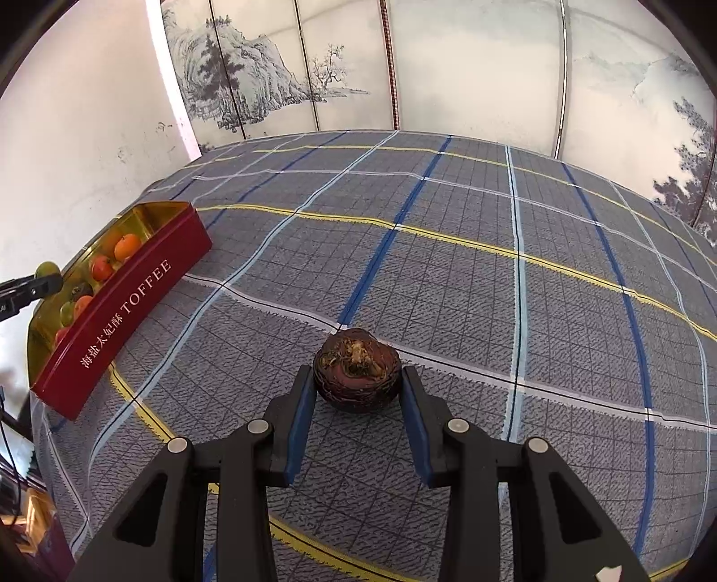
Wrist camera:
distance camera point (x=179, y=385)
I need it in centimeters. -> 14.3
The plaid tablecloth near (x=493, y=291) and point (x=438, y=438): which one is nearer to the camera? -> point (x=438, y=438)
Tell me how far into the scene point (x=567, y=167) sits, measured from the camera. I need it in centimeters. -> 32.1
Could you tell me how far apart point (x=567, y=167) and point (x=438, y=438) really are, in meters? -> 0.498
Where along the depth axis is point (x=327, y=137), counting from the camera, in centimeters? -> 46.7
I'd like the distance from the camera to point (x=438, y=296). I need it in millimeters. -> 169
